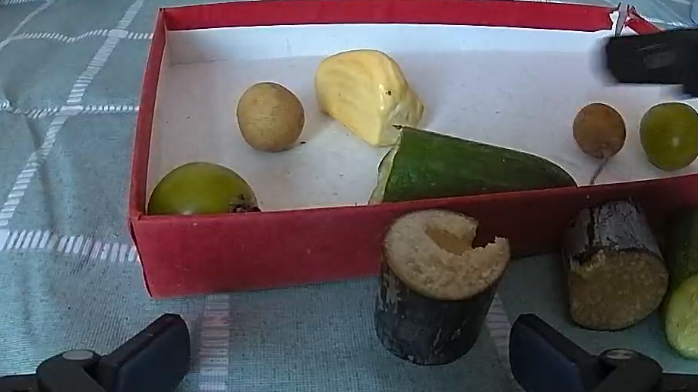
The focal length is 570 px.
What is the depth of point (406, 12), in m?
0.34
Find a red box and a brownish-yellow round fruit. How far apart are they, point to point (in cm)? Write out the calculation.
Red box: at (189, 254), depth ≈ 16.3 cm
Brownish-yellow round fruit: at (270, 110), depth ≈ 22.8 cm
Difference across the image ≈ 5.3 cm
Depth difference = 22.8 - 16.3 = 6.5 cm
Distance = √(difference across the image² + depth difference²) = √(5.3² + 6.5²) = 8.4 cm
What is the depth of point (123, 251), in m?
0.19
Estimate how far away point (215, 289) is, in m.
0.17
